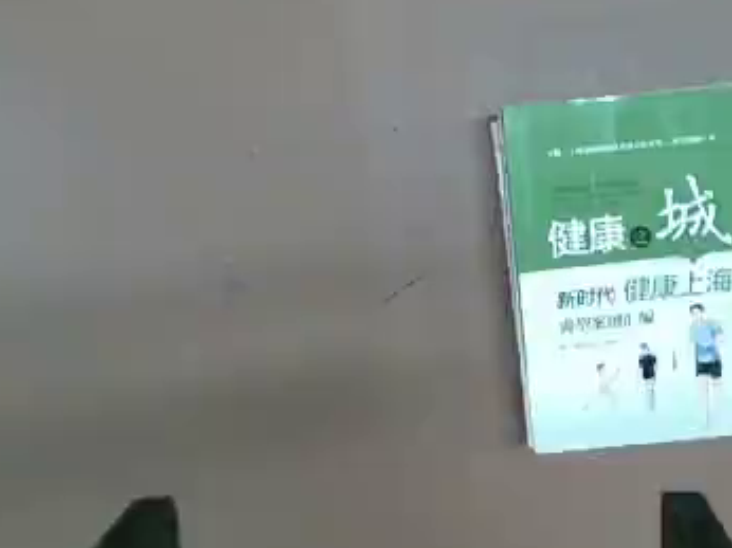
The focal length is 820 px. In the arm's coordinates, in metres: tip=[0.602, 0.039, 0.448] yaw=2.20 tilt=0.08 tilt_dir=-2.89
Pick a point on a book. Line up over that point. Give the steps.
Book: at (627, 191)
Going straight down, the gripper lands at: (444, 264)
Offset right in the picture ≈ 0.124 m
Offset up in the picture ≈ 0.052 m
Picture right, in the arm's axes = (cos(yaw), sin(yaw)) = (cos(2.20), sin(2.20)) = (-0.589, 0.808)
Picture up, in the arm's axes = (-sin(yaw), cos(yaw)) = (-0.808, -0.589)
Move = offset right × picture right + offset up × picture up = 0.124 × (-0.589, 0.808) + 0.052 × (-0.808, -0.589) = (-0.115, 0.070) m
Target = tip + move = (0.602, 0.039) + (-0.115, 0.070) = (0.487, 0.109) m
Length of the move = √((-0.115)² + 0.070²) = 0.135 m
Already lined up (within 0.02 m)? 0.135 ≥ 0.02, so no
